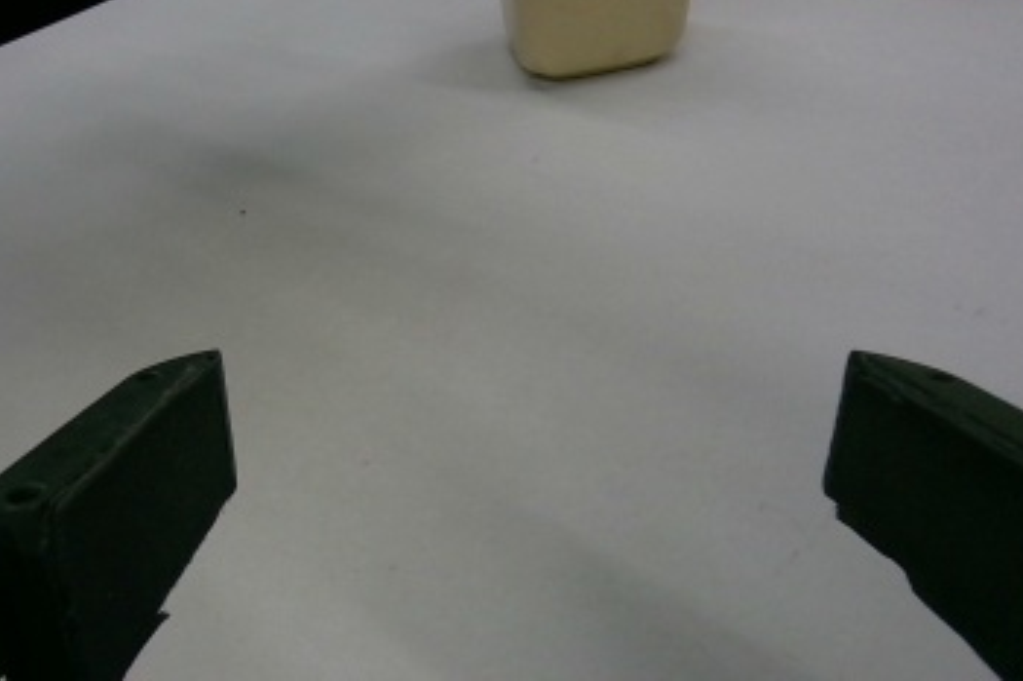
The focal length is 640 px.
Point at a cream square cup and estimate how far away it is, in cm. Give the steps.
Position in the image: (588, 27)
Edges: (507, 29), (682, 29)
Size in pixels = 682 - 507 = 175 px
True size ≈ 8.2 cm
Depth = focal length · true size / size in pixels = 640 · 8.2 / 175 = 30.0 cm
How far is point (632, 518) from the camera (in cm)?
15.3
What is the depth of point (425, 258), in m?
0.23
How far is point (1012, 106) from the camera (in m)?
0.24
